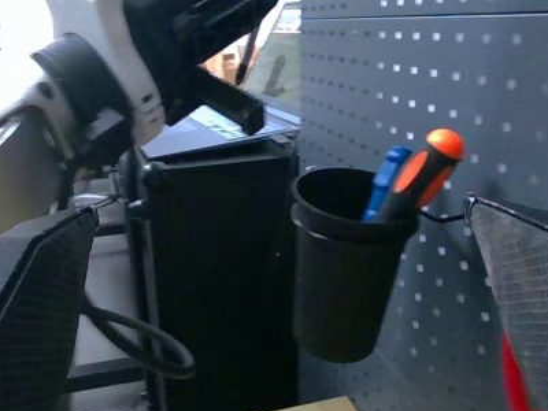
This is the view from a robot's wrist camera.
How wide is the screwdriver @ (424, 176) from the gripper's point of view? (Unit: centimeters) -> 2.8 cm
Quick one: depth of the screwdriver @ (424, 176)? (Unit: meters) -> 0.346 m
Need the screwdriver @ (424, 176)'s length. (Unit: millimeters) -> 69 mm
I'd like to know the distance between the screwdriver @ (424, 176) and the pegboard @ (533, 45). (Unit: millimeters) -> 98 mm
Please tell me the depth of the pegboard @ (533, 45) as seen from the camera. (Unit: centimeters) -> 30.2 cm
